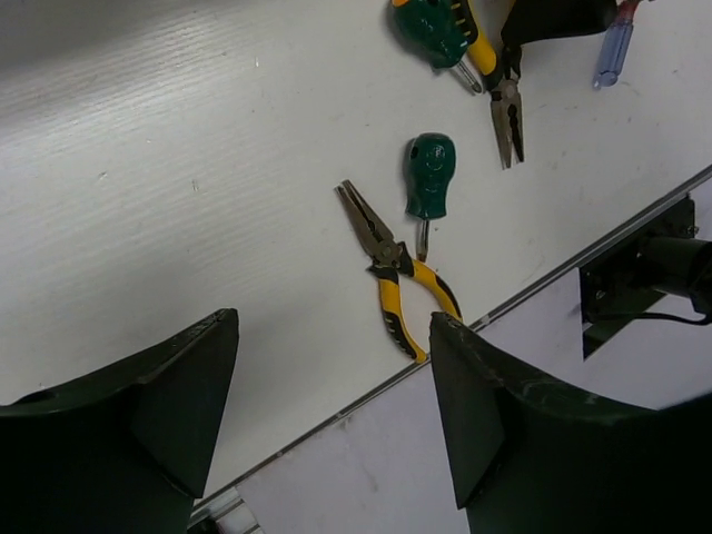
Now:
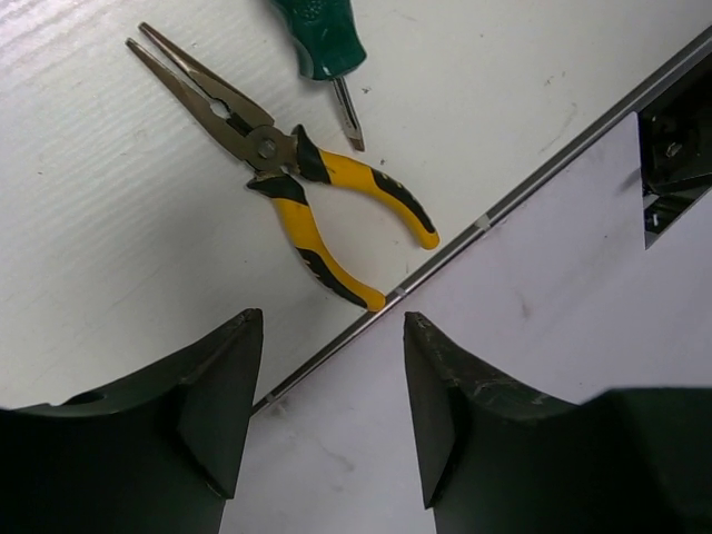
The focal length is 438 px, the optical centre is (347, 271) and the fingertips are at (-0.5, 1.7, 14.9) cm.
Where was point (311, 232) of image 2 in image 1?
[396, 302]
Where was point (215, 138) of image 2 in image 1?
[363, 240]
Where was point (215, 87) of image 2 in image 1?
[370, 214]
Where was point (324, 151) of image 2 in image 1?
[412, 258]
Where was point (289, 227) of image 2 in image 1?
[384, 297]
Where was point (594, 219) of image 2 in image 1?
[551, 332]
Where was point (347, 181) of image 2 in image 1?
[422, 278]
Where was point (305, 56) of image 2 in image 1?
[417, 203]
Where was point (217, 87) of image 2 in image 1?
[371, 214]
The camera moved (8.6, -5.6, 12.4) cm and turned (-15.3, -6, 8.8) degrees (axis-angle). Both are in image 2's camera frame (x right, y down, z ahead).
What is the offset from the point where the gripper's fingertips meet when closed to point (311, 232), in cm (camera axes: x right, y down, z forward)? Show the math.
Match in image 1: (396, 302)
Lens distortion: small
Corrected for the turn = (396, 302) rotated by (15.3, 6, -8.8) degrees = (440, 172)
Shift in x = 440 − 311 = 129 px
Pixels from centre = 440 − 347 = 93 px
Depth = (focal length × move right − pixels from centre × move ahead) / shift = (438 × 8.6 − 93 × 12.4) / 129 = (3766.8 − 1153.2) / 129 = 2613.6 / 129 = 20.3 cm
Right of the camera = (x − centre x) × depth / focal length = (311 − 347) × 20.3 / 438 = -1.7 cm
Down from the camera = (y − centre y) × depth / focal length = (232 − 271) × 20.3 / 438 = -1.8 cm
From the fingertips = (right, down, depth) − fingertips = (-1.7, -1.8, 20.3) − (-0.5, 1.7, 14.9) = (-1.2, -3.5, 5.4) cm
Is that point where the fingertips would close? no
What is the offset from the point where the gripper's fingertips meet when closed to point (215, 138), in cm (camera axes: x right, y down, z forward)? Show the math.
Match in image 1: (363, 240)
Lens distortion: small
Corrected for the turn = (363, 240) rotated by (15.3, 6, -8.8) degrees = (397, 111)
Shift in x = 397 − 215 = 182 px
Pixels from centre = 397 − 347 = 50 px
Depth = (focal length × move right − pixels from centre × move ahead) / shift = (438 × 8.6 − 50 × 12.4) / 182 = (3766.8 − 620) / 182 = 3146.8 / 182 = 17.3 cm
Right of the camera = (x − centre x) × depth / focal length = (215 − 347) × 17.3 / 438 = -5.2 cm
Down from the camera = (y − centre y) × depth / focal length = (138 − 271) × 17.3 / 438 = -5.3 cm
From the fingertips = (right, down, depth) − fingertips = (-5.2, -5.3, 17.3) − (-0.5, 1.7, 14.9) = (-4.7, -7.0, 2.4) cm
Is that point where the fingertips would close? no
